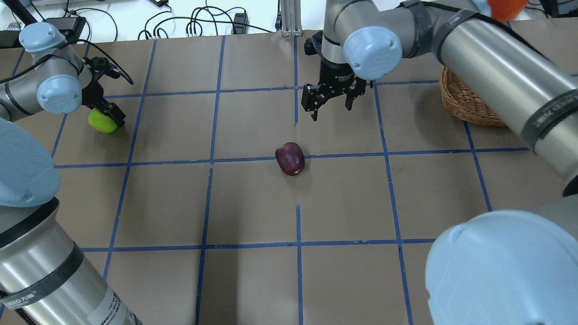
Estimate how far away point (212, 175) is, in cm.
87.2
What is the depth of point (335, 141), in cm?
89.8
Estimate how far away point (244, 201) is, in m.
0.838
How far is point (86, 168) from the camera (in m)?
0.906
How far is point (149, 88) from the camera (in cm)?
100.8
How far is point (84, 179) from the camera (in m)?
0.894
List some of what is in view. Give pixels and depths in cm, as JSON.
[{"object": "aluminium frame post", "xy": [290, 10], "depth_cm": 97.5}]
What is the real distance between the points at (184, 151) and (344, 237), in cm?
50.5
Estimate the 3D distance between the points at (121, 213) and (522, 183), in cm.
105.9
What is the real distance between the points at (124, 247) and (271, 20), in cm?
93.4
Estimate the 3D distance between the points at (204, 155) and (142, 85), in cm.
34.6
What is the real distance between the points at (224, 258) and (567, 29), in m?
1.275
